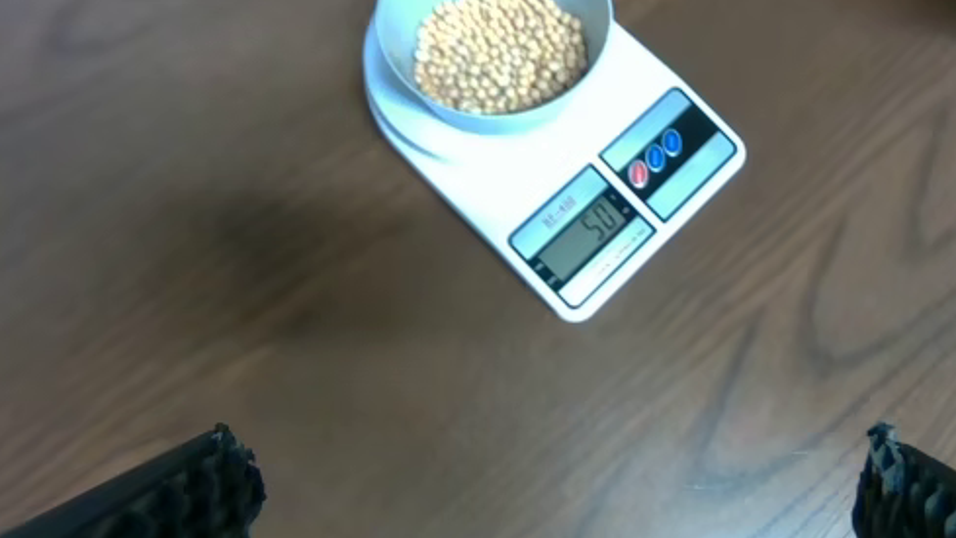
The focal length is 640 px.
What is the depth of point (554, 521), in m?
0.33
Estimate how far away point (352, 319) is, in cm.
35.8
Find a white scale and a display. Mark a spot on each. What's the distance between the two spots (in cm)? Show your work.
White scale: at (577, 192), depth ≈ 36.3 cm
Display: at (593, 229), depth ≈ 36.0 cm
Offset across the image ≈ 2.3 cm
Depth offset = 36.3 − 36.0 = 0.3 cm
Distance = √(offset across the image² + depth offset²) = √(2.3² + 0.3²) = 2.3 cm
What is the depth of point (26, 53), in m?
0.40
